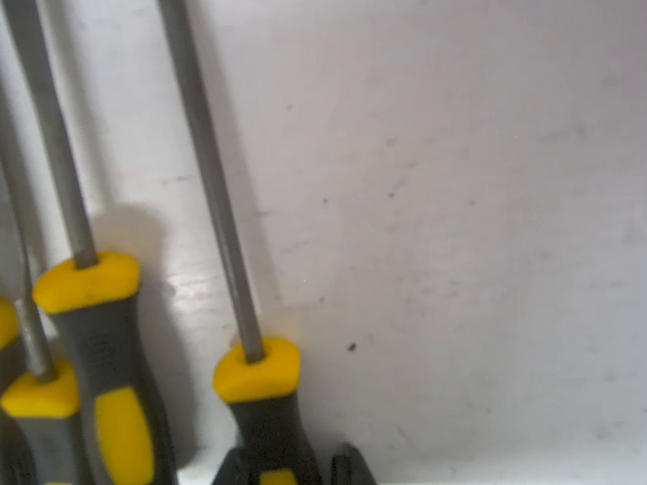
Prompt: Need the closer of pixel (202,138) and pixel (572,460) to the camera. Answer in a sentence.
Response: When pixel (202,138) and pixel (572,460) are compared by distance to the camera, the closer is pixel (202,138).

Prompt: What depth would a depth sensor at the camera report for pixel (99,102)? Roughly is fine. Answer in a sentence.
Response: Seen from the camera, pixel (99,102) lies at a depth of 0.06 m.

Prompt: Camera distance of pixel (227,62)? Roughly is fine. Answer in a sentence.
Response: Pixel (227,62) has a depth from the camera of 0.06 m.

